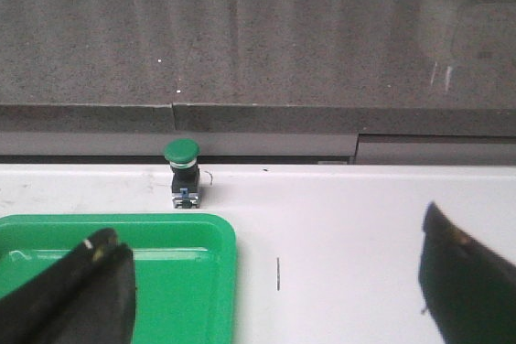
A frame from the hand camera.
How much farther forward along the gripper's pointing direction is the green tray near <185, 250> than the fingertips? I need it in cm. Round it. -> about 30 cm
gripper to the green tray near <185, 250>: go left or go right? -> left
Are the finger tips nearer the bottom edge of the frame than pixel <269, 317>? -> no
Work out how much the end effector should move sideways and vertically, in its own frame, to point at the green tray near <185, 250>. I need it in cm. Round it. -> 9 cm to the left, 21 cm down
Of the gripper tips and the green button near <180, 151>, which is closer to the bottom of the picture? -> the gripper tips
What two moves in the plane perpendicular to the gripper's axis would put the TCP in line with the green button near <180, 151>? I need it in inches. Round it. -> 4 in to the left, 5 in down
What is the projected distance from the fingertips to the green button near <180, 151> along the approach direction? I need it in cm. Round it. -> about 35 cm
